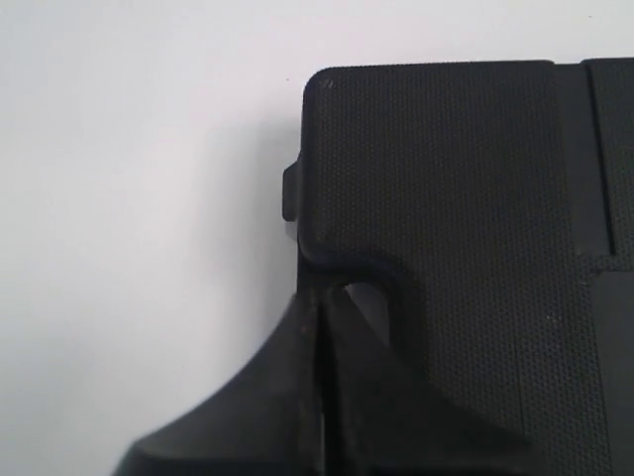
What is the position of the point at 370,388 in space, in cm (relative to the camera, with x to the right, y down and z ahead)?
(0.8, 2.6, 7.3)

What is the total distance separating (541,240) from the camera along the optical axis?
6.58 inches

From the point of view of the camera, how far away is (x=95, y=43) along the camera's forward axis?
287 mm

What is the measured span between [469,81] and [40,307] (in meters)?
0.230

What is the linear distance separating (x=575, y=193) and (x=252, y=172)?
0.152 meters

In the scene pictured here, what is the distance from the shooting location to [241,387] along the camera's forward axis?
0.074 meters

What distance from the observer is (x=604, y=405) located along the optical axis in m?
0.152

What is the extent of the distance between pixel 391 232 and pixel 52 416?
0.189 meters

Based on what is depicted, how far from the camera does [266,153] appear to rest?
0.853 feet

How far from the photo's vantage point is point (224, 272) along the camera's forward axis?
246 millimetres

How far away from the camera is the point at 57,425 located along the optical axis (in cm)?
23.5

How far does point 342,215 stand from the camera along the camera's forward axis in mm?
176

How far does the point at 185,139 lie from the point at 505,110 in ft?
0.539

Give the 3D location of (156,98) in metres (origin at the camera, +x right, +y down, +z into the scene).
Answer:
(-0.089, -0.066, 0.274)

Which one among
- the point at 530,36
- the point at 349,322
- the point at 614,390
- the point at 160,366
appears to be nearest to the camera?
the point at 349,322

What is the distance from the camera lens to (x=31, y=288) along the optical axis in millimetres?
253

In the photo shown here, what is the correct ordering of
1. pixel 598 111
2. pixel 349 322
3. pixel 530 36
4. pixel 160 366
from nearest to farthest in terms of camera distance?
1. pixel 349 322
2. pixel 598 111
3. pixel 160 366
4. pixel 530 36

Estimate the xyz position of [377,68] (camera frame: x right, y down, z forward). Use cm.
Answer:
(2.5, -5.8, 19.3)

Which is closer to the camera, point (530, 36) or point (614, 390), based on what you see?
point (614, 390)

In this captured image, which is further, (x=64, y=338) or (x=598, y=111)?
(x=64, y=338)

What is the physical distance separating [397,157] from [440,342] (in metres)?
0.067

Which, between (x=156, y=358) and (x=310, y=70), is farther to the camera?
(x=310, y=70)

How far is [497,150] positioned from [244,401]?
0.464 ft
